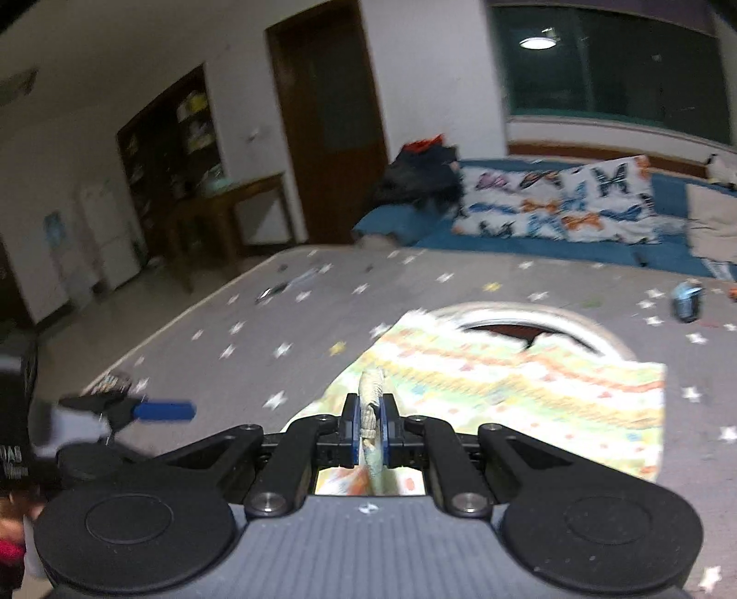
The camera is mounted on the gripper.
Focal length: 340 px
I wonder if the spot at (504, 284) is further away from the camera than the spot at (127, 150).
No
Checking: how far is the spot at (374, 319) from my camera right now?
46.7 cm
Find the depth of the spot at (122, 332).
229.1 cm
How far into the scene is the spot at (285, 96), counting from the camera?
220.1 cm
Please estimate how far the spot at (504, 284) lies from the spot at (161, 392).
51.5 cm
